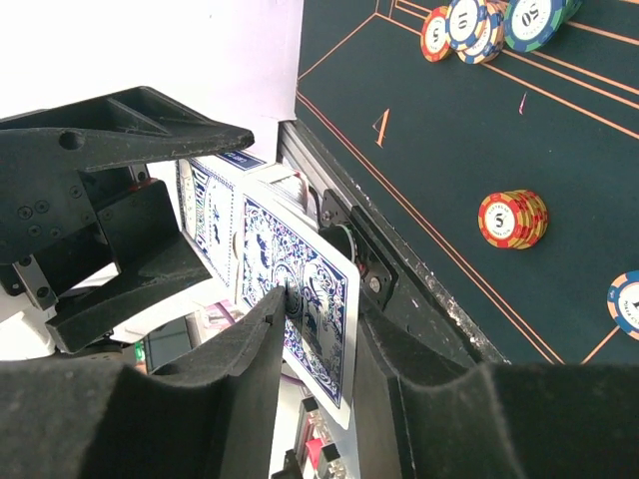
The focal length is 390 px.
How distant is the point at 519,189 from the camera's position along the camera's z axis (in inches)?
11.18

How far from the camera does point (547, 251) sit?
0.893ft

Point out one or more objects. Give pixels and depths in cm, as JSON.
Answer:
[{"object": "card", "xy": [318, 324], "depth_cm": 13.3}]

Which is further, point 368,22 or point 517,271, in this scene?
point 368,22

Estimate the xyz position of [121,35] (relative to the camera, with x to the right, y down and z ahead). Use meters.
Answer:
(-0.277, -0.291, 0.540)

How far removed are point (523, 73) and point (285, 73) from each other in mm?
467

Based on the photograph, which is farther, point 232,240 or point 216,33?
point 216,33

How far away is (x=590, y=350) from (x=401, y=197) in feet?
0.740

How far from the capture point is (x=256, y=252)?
163mm

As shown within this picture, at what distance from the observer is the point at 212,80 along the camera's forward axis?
62.4 cm

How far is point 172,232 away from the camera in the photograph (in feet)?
0.819

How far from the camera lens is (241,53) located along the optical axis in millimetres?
611

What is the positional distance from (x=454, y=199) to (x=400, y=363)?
29.8 cm

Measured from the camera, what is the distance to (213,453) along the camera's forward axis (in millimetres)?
59

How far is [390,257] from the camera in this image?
474mm

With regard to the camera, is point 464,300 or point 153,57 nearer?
point 464,300

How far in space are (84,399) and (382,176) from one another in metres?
0.436

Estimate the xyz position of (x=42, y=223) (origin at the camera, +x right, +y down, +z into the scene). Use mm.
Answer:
(-136, -10, 189)
